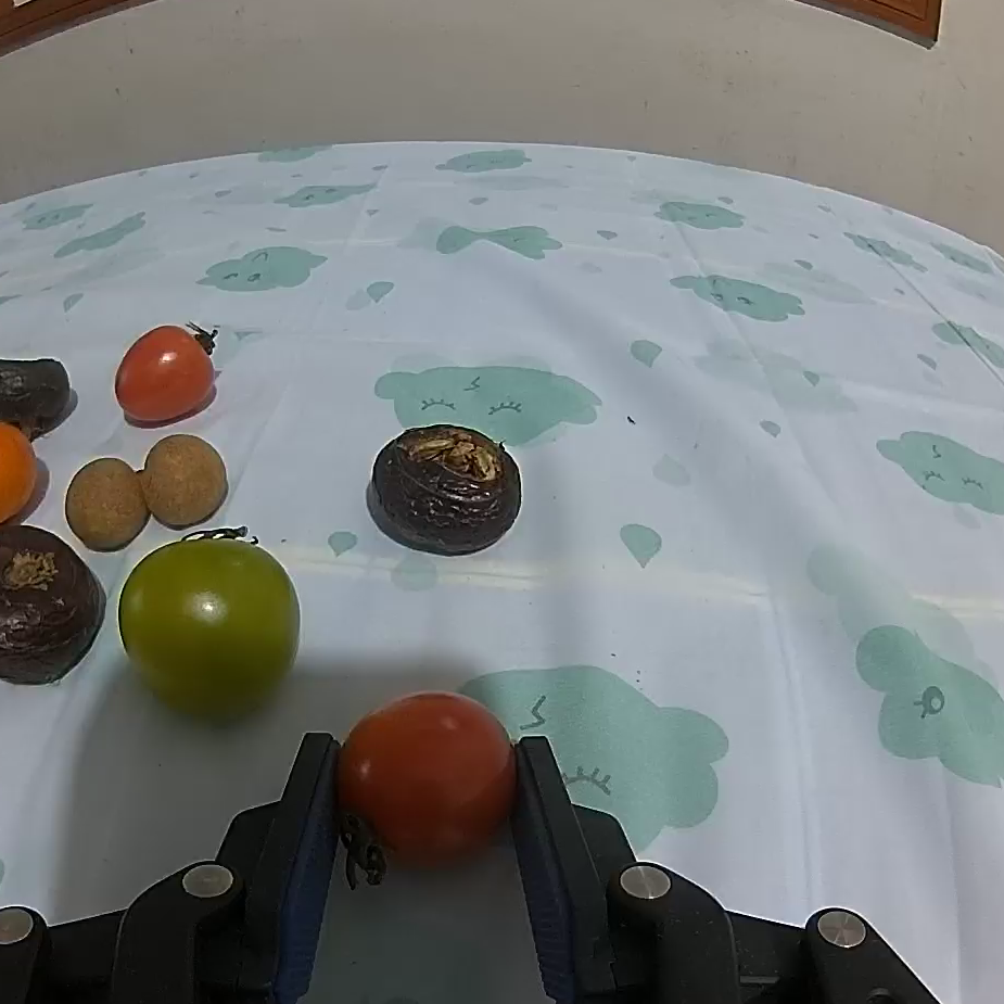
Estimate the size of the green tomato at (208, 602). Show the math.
Physical span ≈ 3.5 cm
Endpoints: (208, 539), (208, 716)
Span in the image = 716 - 539 = 177 px
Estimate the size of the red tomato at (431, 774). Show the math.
Physical span ≈ 3.0 cm
Endpoints: (364, 718), (497, 828)
Span in the image = √((497 - 364)² + (828 - 718)²) = 173 px
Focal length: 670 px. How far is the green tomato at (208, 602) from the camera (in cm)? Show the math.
Distance from the camera = focal length · physical span / span in the image = 670 · 3.5 / 177 = 13.2 cm
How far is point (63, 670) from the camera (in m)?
0.146
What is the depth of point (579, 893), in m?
0.078
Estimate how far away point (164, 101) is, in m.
0.786
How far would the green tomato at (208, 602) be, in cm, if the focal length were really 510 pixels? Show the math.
Distance from the camera = focal length · physical span / span in the image = 510 · 3.5 / 177 = 10.1 cm
